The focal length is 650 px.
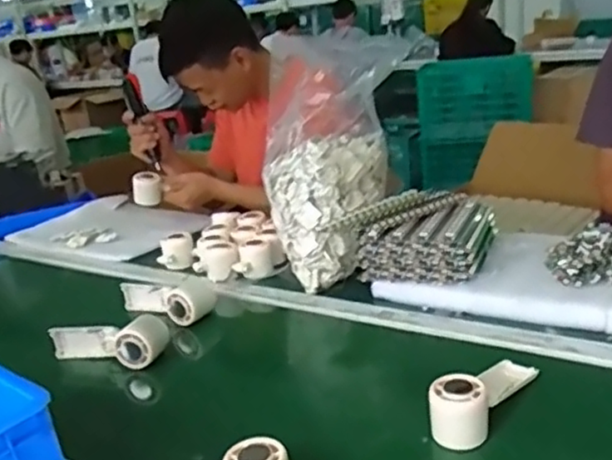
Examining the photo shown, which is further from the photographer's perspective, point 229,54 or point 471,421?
point 229,54

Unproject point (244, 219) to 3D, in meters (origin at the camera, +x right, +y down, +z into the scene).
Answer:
(-0.115, -0.019, 1.241)

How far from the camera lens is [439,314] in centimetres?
87.9

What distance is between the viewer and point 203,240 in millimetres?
1162

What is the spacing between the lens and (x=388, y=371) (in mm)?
1123

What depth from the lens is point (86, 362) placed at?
35.13 inches

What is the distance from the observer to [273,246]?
1.11m

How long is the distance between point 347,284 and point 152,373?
32.6 cm

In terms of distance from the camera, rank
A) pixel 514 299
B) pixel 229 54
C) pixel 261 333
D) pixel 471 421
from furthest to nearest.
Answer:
pixel 229 54 > pixel 261 333 > pixel 514 299 > pixel 471 421

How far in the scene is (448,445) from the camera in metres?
0.61

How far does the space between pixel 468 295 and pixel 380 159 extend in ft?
0.87

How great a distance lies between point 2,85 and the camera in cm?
218.0

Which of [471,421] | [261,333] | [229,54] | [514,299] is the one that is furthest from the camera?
[229,54]

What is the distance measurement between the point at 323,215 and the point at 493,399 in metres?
0.44

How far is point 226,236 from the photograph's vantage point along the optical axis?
1.17m

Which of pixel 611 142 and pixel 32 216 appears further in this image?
pixel 32 216

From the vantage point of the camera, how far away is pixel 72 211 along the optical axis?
5.000ft

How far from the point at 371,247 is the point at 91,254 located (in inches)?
25.19

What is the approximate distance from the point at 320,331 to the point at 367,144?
32.1 centimetres

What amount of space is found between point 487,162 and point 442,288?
3.209 feet

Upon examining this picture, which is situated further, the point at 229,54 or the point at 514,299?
the point at 229,54

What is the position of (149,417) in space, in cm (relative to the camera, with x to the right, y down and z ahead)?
(-20.9, 25.1, 85.9)

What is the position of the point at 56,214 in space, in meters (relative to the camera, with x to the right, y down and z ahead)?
(-0.565, -0.033, 1.512)
